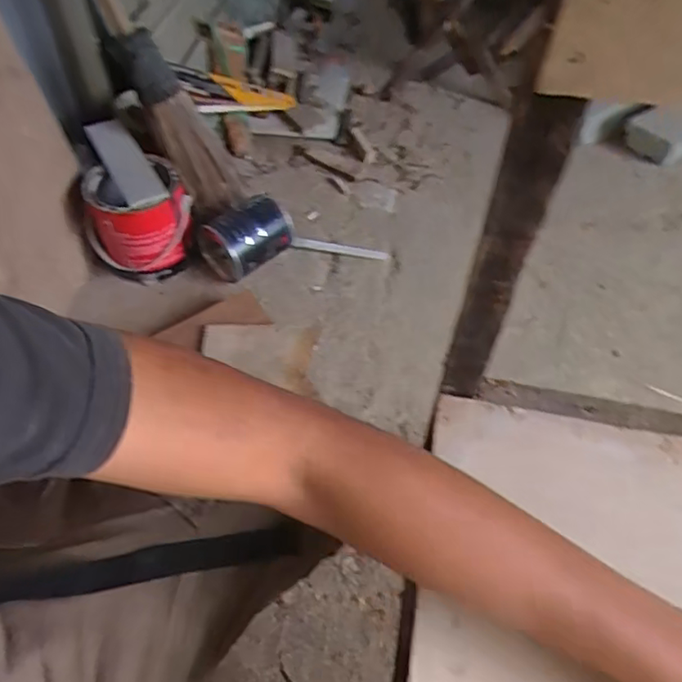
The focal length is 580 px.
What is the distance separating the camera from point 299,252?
105.2 cm

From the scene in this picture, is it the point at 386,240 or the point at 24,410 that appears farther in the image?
the point at 386,240

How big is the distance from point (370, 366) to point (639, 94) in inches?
27.55

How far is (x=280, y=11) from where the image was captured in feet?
5.786

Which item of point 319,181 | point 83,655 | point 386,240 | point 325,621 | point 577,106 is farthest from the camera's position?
point 319,181

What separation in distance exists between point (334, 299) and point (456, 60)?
33.58 inches

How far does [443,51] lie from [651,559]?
1358mm

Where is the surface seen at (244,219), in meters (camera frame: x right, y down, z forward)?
(-0.163, -0.204, 0.972)

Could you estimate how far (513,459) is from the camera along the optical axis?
0.430 m

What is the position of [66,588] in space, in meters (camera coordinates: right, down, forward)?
(-0.205, 0.185, 0.433)

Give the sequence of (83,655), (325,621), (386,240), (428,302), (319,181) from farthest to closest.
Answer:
(319,181)
(386,240)
(428,302)
(325,621)
(83,655)

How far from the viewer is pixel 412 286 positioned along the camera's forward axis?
991 millimetres

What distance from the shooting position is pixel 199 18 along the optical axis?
1.311m

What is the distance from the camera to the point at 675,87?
247mm

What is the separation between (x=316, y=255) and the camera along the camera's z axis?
105.0cm

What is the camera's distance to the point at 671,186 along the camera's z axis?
3.769 feet

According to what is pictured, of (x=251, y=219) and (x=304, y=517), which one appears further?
(x=251, y=219)

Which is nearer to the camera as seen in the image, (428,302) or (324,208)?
(428,302)

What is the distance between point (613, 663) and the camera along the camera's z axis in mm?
301

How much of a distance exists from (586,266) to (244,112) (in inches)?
31.01

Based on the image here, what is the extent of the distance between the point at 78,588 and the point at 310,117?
3.863 feet

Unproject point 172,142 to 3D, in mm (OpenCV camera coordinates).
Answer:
(-286, -335, 979)

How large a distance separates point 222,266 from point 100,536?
0.605 m
